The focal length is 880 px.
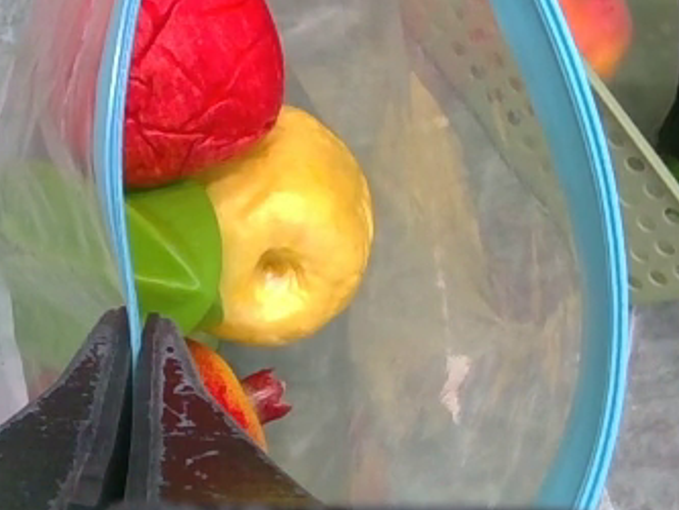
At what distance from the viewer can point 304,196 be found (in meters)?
0.24

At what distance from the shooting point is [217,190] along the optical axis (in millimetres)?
240

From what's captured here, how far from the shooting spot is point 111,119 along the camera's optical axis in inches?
5.04

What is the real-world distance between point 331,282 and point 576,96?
95 mm

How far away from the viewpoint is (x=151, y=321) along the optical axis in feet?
0.44

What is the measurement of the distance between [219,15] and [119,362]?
120mm

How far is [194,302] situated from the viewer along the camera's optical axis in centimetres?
20.5

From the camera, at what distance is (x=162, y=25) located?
0.20 meters

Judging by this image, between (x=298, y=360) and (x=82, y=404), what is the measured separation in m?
0.31

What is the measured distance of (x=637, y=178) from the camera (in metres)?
0.43

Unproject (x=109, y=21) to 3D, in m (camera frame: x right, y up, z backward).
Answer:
(-0.037, 0.037, -0.135)

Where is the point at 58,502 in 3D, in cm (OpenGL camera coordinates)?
(-2.3, -2.1, -7.1)

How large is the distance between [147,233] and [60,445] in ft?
0.40

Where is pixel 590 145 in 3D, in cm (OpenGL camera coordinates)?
(4.7, 2.1, -17.9)

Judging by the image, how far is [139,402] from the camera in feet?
0.33

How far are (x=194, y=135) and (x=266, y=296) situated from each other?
5.6cm

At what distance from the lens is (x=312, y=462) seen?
39.6 centimetres
